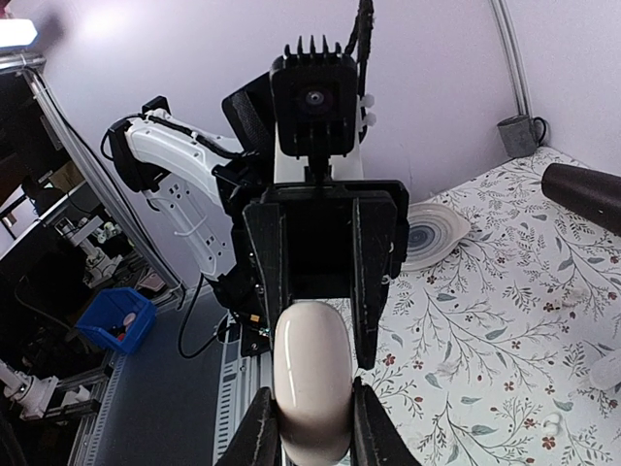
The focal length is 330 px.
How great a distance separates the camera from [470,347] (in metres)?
0.405

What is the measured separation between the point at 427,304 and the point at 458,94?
19.50 inches

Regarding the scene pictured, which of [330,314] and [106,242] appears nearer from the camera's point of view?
[330,314]

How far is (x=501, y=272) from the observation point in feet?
1.562

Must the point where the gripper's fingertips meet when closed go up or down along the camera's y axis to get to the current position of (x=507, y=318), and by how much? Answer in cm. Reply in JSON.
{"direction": "down", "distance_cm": 7.2}

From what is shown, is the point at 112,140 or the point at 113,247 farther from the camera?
the point at 113,247

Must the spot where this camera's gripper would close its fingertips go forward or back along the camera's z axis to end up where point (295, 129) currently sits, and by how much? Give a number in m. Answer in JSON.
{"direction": "forward", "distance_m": 0.049}

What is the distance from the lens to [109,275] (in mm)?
1210

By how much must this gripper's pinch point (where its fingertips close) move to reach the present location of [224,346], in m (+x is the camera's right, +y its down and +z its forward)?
(-0.176, 0.177, 0.528)

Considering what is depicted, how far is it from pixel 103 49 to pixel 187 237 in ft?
1.559

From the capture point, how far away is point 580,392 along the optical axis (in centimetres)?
27.0

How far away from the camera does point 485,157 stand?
76.5 centimetres

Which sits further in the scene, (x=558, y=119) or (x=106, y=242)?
(x=106, y=242)

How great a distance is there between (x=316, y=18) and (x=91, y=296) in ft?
4.623

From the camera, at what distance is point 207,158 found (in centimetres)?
33.4

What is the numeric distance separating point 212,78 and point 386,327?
1.896 feet

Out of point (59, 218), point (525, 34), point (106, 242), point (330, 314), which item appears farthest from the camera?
point (106, 242)

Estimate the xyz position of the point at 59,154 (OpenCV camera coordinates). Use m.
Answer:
(-0.683, -0.208, 0.702)

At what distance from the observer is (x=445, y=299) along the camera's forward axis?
49.1cm

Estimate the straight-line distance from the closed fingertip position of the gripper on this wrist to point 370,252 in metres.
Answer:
0.073

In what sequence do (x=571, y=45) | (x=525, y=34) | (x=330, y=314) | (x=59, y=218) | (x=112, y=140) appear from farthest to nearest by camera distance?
(x=59, y=218)
(x=525, y=34)
(x=571, y=45)
(x=112, y=140)
(x=330, y=314)

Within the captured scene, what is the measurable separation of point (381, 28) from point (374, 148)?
0.270 metres

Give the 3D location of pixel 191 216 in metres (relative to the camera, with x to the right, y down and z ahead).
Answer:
(-0.188, -0.024, 0.495)

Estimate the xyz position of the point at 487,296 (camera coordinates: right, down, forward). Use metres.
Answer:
(0.270, 0.100, 0.455)

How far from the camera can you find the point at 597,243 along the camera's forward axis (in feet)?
1.336

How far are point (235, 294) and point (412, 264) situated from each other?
0.317 m

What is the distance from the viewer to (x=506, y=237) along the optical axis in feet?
1.725
